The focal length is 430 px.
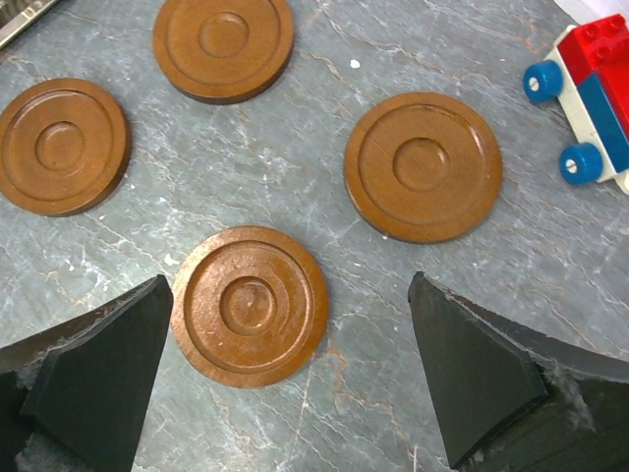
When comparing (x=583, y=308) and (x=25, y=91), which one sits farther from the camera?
(x=25, y=91)

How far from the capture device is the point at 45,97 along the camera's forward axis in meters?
0.320

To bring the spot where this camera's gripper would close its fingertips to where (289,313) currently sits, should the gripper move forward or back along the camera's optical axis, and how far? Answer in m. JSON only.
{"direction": "forward", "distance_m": 0.139}

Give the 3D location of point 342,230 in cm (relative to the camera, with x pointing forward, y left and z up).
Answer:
(30.6, -2.0, 0.4)

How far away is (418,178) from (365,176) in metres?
0.038

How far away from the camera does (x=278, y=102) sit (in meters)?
0.324

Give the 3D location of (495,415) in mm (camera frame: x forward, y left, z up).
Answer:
(89, -38, -37)

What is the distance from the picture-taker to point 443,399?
0.119 metres

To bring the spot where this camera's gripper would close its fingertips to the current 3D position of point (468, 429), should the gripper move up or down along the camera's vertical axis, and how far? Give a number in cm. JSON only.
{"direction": "down", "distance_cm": 2.9}

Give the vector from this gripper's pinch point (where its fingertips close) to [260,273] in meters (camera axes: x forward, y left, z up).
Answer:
(0.144, 0.028, -0.009)

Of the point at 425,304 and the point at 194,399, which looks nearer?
the point at 425,304

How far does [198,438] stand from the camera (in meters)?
0.284

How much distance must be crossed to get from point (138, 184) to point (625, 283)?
1.154 ft

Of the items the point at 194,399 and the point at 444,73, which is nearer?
the point at 194,399

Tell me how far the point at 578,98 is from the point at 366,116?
0.141 meters

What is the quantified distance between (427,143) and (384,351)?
0.491 feet

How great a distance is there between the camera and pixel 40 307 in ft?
0.990

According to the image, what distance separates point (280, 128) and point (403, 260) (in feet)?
0.437

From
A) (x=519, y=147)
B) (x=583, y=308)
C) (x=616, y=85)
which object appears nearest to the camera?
(x=616, y=85)

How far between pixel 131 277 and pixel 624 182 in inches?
13.48

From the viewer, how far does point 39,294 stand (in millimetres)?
303

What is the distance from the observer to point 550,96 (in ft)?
1.001

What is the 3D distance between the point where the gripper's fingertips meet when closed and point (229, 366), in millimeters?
157

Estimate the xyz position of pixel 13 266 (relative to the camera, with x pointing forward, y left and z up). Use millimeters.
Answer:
(308, 227, -23)

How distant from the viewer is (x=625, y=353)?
28.7 centimetres

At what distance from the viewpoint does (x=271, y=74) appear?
1.039 feet

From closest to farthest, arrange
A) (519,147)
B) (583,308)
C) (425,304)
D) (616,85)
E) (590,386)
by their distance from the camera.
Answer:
(590,386) < (425,304) < (616,85) < (583,308) < (519,147)
